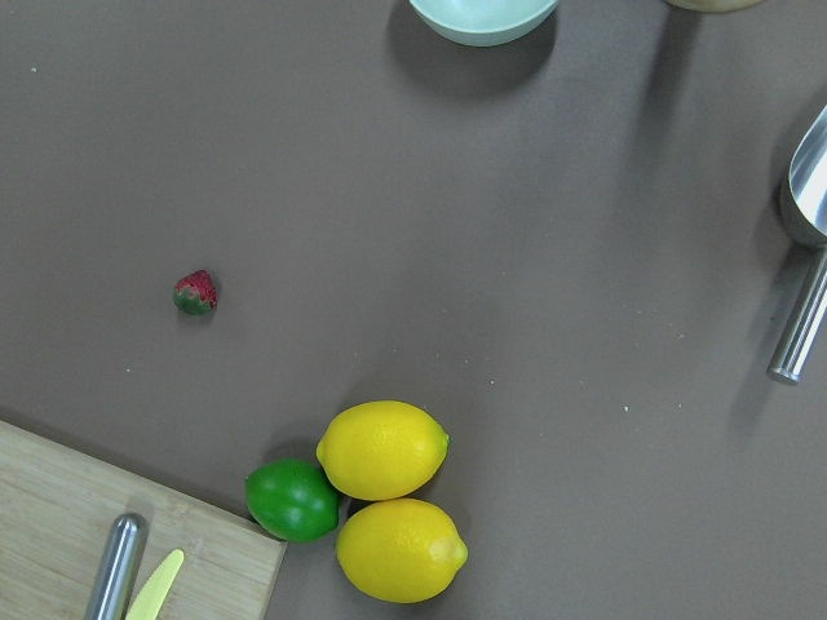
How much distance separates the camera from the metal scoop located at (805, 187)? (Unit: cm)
40.3
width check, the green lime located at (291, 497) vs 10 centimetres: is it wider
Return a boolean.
False
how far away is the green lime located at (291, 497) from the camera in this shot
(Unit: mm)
411
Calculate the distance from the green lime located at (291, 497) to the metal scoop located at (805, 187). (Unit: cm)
40.9
